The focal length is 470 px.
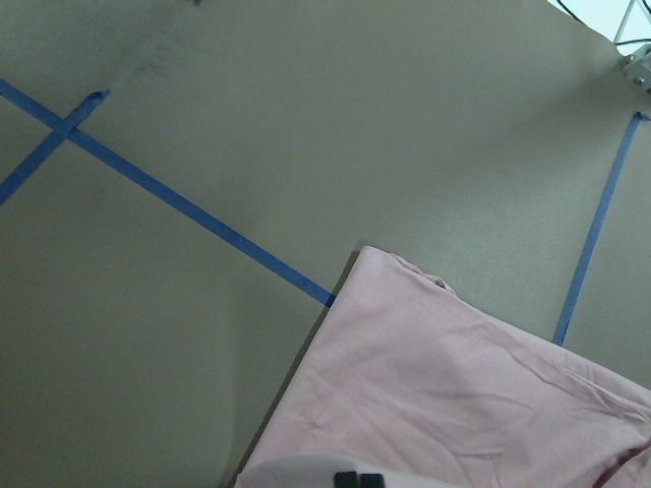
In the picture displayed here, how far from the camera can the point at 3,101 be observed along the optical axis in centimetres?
32.1

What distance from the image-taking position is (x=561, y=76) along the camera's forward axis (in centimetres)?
47.1

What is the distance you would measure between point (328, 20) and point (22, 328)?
0.334m

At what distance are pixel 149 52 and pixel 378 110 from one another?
187mm

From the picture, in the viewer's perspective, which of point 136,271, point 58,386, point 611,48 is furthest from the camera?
point 611,48

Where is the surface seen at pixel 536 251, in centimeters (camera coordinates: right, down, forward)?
(18.0, 0.4, 40.4)

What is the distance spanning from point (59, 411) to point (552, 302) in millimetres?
370

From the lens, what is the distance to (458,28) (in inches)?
17.75

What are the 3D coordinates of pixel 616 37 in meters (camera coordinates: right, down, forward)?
(0.416, -0.300, 0.673)

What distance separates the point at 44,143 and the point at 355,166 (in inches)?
8.79

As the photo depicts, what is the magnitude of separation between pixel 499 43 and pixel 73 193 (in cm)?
40.2

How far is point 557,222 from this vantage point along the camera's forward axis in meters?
0.419

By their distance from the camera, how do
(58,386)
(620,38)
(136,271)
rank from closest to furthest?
(58,386)
(136,271)
(620,38)

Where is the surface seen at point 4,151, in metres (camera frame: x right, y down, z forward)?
(-0.213, -0.063, 0.313)

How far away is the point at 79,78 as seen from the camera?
339 millimetres

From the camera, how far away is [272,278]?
338 millimetres

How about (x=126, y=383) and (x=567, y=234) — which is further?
(x=567, y=234)

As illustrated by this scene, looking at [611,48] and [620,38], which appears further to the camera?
[620,38]

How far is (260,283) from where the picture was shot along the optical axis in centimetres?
33.4

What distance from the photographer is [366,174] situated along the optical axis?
38.1cm

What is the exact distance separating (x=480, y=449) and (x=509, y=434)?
27 millimetres

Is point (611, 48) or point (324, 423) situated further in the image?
point (611, 48)

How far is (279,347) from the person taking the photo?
325 mm
